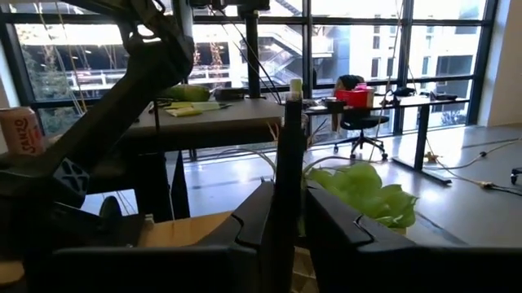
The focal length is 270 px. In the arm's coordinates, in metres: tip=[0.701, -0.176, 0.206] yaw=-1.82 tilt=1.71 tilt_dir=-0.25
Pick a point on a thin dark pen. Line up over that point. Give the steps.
Thin dark pen: at (287, 163)
Going straight down, the gripper lands at: (292, 192)
Offset right in the picture ≈ -0.002 m
Offset up in the picture ≈ -0.005 m, after correcting for the viewing angle (in raw pixels, the point is above the landing spot)
Picture right, in the arm's axes = (cos(yaw), sin(yaw)) = (cos(-1.82), sin(-1.82)) = (-0.247, -0.969)
Picture up, in the arm's axes = (-sin(yaw), cos(yaw)) = (0.969, -0.247)
Move = offset right × picture right + offset up × picture up = -0.002 × (-0.247, -0.969) + (-0.005) × (0.969, -0.247) = (-0.004, 0.003) m
Goal = tip + move = (0.701, -0.176) + (-0.004, 0.003) = (0.697, -0.173) m
Distance to move = √((-0.004)² + 0.003²) = 0.005 m
Lined up to begin with (within 0.02 m)? 0.005 < 0.02, so yes
